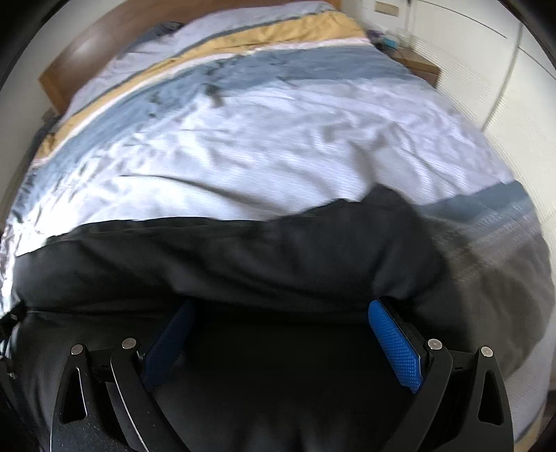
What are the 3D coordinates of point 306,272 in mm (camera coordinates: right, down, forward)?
(12, 18, 107)

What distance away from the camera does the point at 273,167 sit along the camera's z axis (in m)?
0.232

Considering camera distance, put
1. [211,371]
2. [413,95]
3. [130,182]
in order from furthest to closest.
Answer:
[413,95], [130,182], [211,371]

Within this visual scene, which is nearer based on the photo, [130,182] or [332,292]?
[332,292]

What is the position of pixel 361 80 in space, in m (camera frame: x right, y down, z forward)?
(0.166, -0.328, 0.337)

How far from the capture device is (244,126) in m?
0.276

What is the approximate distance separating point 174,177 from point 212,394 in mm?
255

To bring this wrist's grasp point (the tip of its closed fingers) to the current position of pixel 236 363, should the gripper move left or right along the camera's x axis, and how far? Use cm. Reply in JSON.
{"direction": "left", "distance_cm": 2.8}

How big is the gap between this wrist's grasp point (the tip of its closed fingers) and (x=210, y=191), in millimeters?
154

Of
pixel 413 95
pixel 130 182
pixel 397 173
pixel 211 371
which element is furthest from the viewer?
pixel 413 95

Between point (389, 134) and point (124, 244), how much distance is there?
330 millimetres

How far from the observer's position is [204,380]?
98mm

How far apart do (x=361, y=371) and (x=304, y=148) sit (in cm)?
23.2

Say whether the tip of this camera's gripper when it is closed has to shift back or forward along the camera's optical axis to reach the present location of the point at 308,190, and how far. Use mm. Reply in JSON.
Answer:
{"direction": "forward", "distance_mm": 84}

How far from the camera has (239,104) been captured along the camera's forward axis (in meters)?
0.309

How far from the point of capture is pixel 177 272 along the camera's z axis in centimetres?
10.6

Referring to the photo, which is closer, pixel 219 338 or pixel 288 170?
pixel 219 338

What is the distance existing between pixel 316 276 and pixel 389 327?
4.6cm

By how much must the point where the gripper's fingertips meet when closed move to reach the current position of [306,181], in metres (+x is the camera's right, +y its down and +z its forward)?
(0.024, -0.094, 0.089)

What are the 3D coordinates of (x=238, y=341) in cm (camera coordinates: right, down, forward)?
(-2.6, 6.3, 11.6)

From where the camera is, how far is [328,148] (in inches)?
9.37

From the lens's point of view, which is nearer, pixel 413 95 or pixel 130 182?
pixel 130 182

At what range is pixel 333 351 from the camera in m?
0.112

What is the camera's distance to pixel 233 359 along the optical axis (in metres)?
0.108

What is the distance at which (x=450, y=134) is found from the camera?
24.5 centimetres

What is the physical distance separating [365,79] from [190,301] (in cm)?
49.4

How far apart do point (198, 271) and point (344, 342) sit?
0.095 meters
